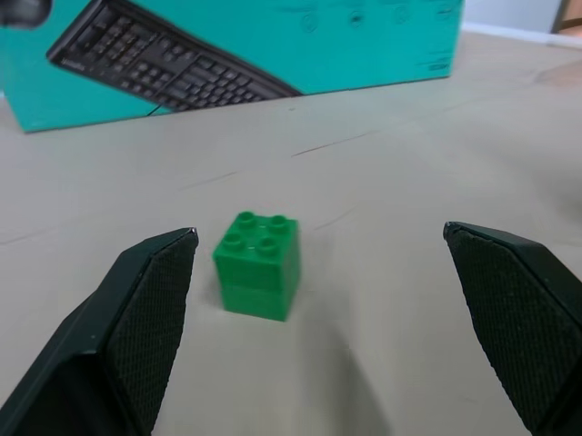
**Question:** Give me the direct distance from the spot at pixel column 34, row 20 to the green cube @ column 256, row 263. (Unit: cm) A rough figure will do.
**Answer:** 35 cm

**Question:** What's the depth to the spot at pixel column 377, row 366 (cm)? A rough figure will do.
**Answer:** 14 cm

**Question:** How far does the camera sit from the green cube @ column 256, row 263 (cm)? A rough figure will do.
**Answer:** 15 cm

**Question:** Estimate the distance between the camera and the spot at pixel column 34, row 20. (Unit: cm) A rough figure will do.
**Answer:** 33 cm

